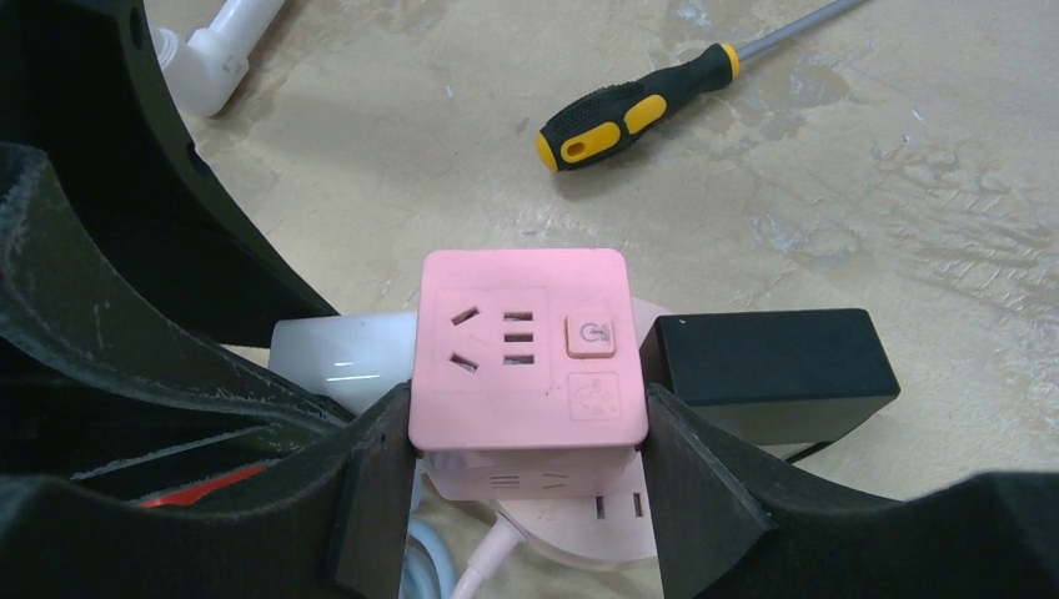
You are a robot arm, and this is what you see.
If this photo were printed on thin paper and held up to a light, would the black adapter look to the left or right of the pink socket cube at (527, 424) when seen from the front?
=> right
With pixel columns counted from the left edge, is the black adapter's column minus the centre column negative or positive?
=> positive
